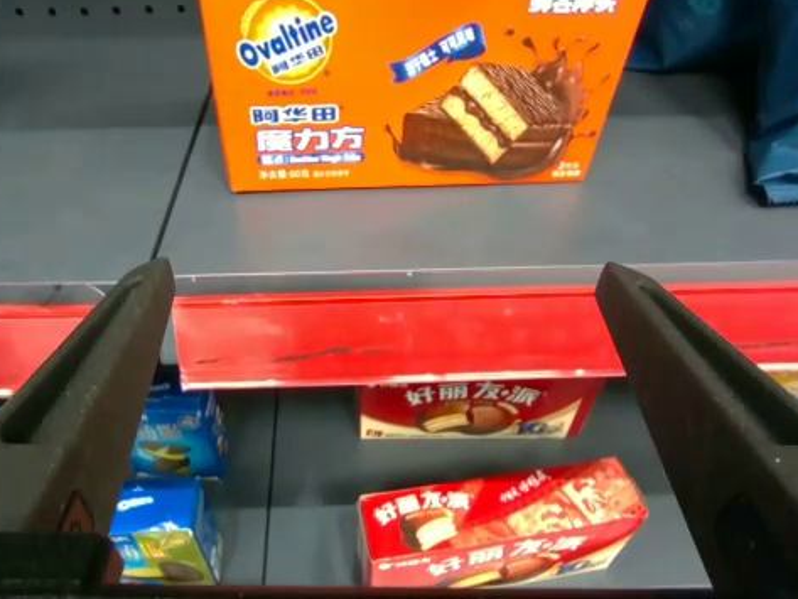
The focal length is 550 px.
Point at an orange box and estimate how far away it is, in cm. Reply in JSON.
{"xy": [420, 85], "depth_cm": 22.5}
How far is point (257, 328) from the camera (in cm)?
21.5
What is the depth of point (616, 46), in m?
0.218
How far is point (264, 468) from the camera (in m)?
0.593
